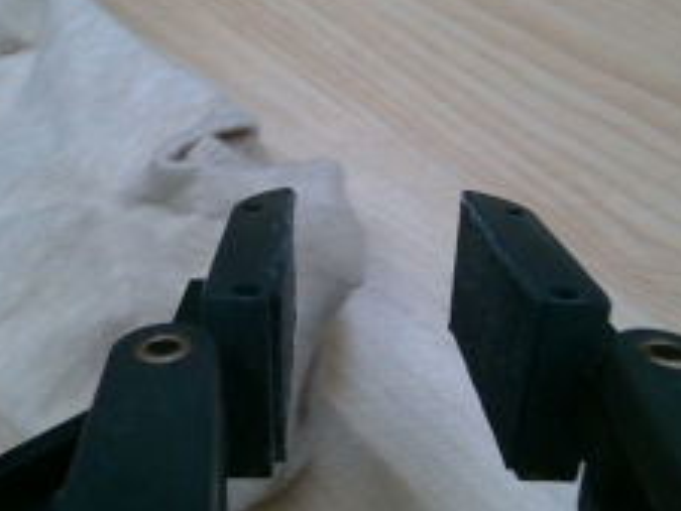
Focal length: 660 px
The distance from the camera to the surface at (588,243) is 16cm.
Between the surface at (588,243) and the surface at (171,113), the distance is 11cm.
From the camera's viewpoint, the closer of the surface at (171,113) and the surface at (204,367) is the surface at (204,367).
Of the surface at (62,364) and the surface at (422,204), the shallower in depth is the surface at (62,364).
The estimated depth of the surface at (164,7) from the camera is 21cm.
From where the picture was taken, the surface at (531,80) is about 19cm away.
